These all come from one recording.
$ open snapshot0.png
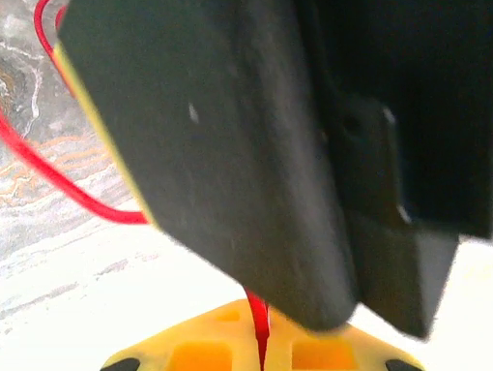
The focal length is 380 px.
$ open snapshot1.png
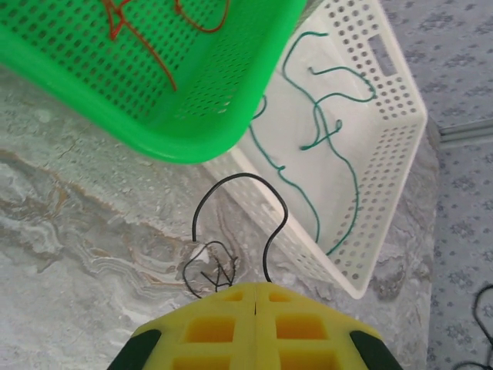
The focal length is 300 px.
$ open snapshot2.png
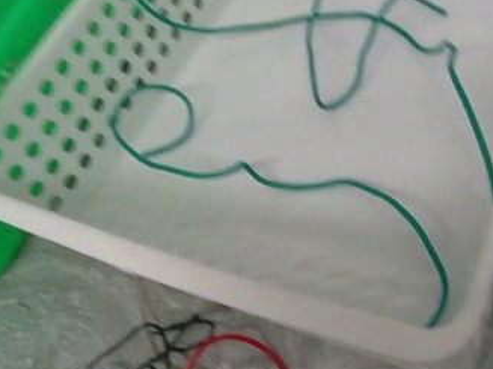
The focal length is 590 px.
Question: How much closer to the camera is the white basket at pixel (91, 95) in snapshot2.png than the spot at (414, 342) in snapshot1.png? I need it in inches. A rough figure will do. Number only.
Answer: 9

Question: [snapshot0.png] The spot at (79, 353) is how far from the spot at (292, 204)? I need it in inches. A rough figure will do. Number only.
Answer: 6

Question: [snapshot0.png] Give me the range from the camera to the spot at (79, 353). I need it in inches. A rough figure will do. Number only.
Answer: 6

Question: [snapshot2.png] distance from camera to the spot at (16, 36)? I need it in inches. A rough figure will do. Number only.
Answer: 12

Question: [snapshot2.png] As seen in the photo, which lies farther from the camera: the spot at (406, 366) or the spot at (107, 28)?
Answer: spot at (107, 28)

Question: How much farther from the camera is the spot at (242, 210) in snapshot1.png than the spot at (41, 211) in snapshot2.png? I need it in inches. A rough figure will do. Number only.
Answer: 3

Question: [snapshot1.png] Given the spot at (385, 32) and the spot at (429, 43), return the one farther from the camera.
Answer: spot at (429, 43)

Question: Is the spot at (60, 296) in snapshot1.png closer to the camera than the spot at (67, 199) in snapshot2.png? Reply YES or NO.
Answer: YES

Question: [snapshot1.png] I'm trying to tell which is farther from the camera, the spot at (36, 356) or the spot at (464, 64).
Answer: spot at (464, 64)

